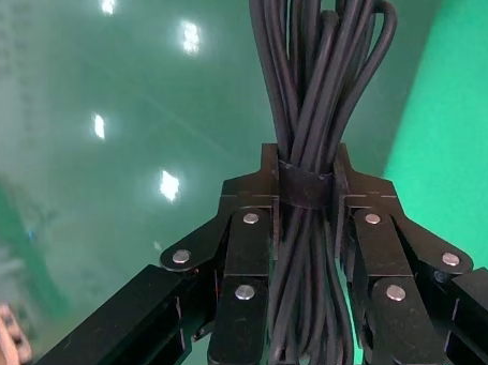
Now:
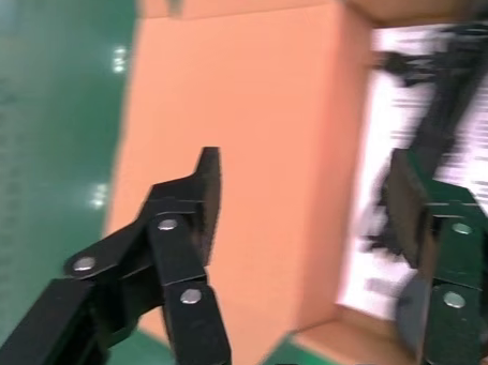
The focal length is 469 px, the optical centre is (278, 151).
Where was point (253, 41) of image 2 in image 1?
out of view
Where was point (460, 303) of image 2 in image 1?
on the gripper
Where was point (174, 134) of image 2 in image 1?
out of view
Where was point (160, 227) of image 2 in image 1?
on the gripper
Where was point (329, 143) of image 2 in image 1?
out of view
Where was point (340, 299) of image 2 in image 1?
out of view
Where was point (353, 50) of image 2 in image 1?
out of view
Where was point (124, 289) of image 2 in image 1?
on the gripper
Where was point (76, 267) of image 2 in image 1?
on the gripper
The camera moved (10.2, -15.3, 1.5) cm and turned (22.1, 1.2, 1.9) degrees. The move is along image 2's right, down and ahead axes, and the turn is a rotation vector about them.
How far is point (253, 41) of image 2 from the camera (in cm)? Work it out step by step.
In image 1: out of view, so can't triangulate
Depth: about 40.8 cm
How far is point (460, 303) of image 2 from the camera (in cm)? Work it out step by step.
In image 1: it moves with the camera, so can't triangulate
Depth: about 9.4 cm
